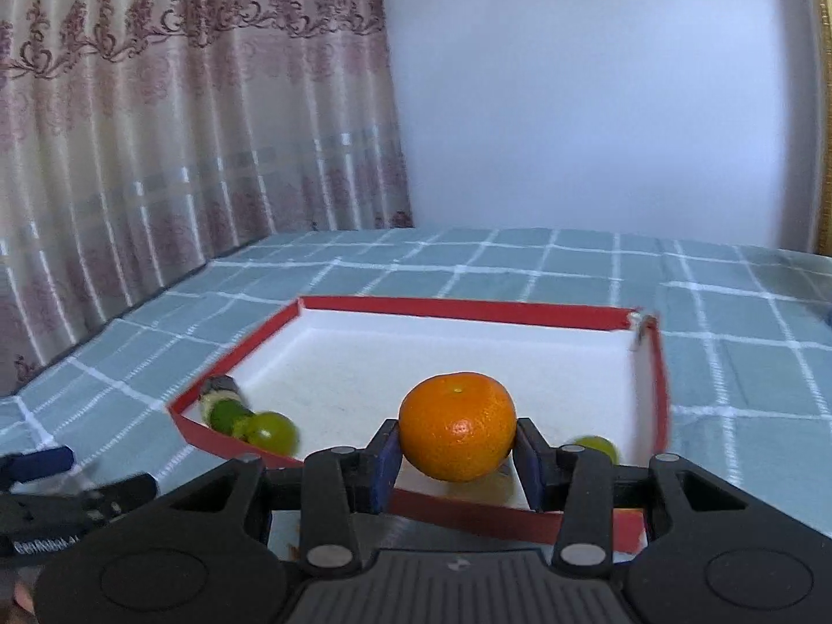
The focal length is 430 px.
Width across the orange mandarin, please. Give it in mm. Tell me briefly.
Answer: Somewhere near 35 mm.
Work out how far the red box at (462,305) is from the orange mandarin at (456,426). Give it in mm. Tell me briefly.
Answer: That's roughly 246 mm.
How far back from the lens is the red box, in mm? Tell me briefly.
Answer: The camera is 364 mm from the red box.
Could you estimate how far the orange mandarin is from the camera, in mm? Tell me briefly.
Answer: Roughly 122 mm from the viewpoint.
